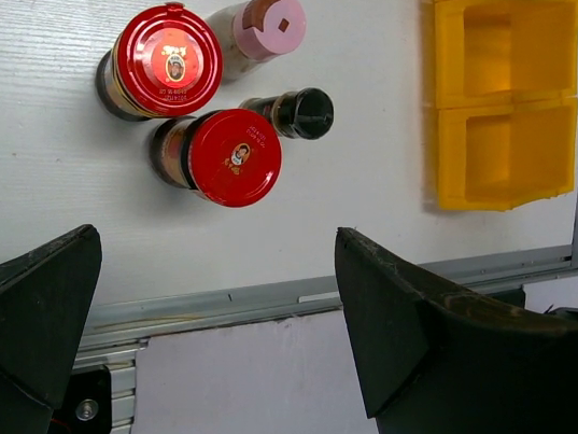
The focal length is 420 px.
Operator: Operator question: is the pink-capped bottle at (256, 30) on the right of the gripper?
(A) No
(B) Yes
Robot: B
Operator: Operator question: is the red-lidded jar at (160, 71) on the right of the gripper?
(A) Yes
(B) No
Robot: B
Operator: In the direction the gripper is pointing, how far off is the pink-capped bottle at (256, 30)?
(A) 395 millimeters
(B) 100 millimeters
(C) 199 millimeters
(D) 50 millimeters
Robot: C
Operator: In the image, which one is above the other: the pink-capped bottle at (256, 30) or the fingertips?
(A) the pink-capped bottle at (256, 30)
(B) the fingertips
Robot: A
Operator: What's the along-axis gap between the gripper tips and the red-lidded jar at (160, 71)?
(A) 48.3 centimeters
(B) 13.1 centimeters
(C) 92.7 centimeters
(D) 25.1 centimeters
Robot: B
